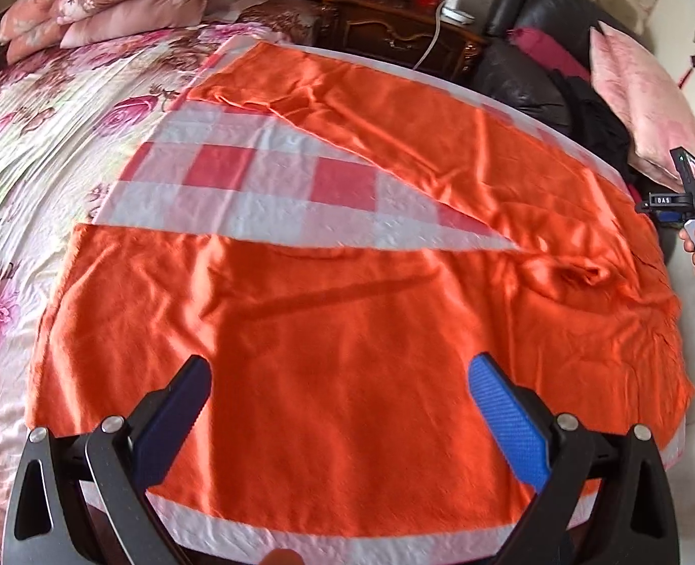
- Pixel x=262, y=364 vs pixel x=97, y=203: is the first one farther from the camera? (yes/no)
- No.
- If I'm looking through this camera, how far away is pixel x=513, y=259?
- 24.5 cm.
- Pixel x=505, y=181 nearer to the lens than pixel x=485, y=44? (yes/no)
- Yes.
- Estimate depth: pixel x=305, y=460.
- 16.6 cm.
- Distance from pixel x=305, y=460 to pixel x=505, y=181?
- 33.3 cm.
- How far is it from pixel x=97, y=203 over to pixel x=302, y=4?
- 110.7 cm.
